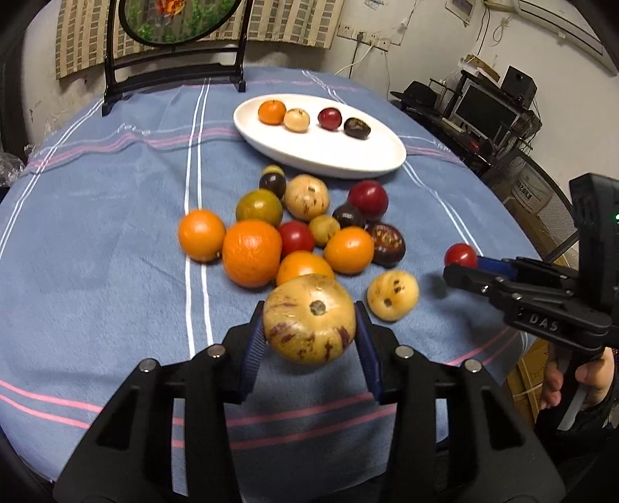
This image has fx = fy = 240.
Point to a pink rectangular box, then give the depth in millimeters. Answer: I can't find the pink rectangular box in this picture.
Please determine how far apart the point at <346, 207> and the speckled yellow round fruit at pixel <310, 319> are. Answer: 139 mm
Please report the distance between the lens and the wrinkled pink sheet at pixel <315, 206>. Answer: No wrinkled pink sheet in view, so I can't say.
